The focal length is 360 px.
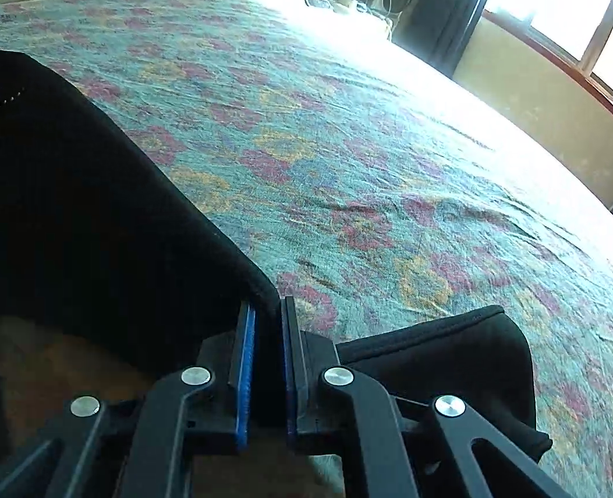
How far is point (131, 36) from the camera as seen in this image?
55.0 centimetres

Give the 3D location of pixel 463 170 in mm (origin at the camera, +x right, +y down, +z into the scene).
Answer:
(299, -143, 626)

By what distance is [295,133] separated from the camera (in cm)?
49.0

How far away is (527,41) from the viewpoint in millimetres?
1985

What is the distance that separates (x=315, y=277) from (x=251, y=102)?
316 millimetres

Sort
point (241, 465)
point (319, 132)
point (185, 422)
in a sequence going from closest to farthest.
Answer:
point (185, 422) → point (241, 465) → point (319, 132)

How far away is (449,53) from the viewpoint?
221.9cm

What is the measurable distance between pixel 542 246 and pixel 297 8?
3.725 feet

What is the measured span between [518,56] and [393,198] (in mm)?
2549

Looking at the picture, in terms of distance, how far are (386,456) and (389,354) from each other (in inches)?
3.67

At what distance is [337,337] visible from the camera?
30.0 centimetres

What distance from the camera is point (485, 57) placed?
2.21 m

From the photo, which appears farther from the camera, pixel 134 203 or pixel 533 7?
pixel 533 7

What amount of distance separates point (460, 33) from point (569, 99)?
3.133ft

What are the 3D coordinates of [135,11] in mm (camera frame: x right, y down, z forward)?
(-392, -558, 644)

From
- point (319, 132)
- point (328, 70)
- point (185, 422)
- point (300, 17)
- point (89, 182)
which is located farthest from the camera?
point (300, 17)

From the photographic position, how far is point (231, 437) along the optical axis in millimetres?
65

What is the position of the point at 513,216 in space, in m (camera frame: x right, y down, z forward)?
(0.381, -0.051, 0.584)

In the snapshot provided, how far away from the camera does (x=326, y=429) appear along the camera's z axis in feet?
0.22

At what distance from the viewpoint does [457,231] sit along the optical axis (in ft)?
1.57

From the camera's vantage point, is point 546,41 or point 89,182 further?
point 546,41

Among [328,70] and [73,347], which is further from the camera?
[328,70]

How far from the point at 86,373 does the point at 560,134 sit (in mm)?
2934
